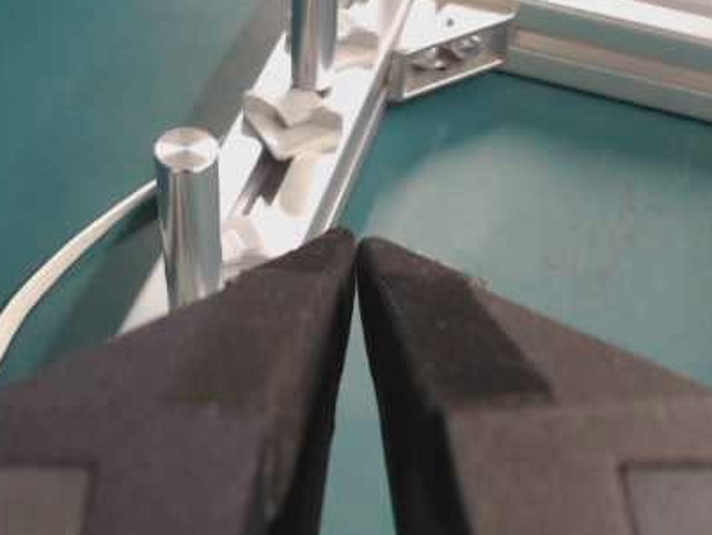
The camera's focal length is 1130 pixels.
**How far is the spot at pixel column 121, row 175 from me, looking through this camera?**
The distance from the camera to the spot at pixel column 121, row 175 is 32.3 cm.

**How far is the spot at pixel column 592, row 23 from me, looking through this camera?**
The distance from the camera to the spot at pixel column 592, row 23 is 34.3 cm.

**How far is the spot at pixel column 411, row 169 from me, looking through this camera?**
The distance from the camera to the spot at pixel column 411, row 169 is 32.6 cm.

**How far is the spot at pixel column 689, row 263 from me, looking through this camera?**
The distance from the camera to the spot at pixel column 689, row 263 is 31.0 cm.

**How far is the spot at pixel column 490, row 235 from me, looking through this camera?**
The distance from the camera to the spot at pixel column 490, row 235 is 31.1 cm.

